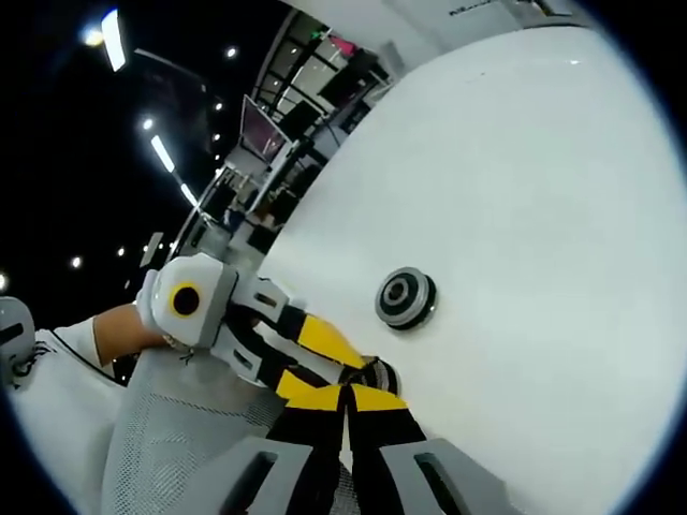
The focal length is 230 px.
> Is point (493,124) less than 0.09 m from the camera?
no
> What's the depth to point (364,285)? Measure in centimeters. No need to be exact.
roughly 21 cm
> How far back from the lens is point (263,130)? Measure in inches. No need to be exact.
roughly 24 in
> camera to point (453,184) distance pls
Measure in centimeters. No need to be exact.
roughly 19 cm
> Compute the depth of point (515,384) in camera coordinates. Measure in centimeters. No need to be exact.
roughly 8 cm
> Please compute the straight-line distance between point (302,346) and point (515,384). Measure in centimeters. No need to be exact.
roughly 13 cm
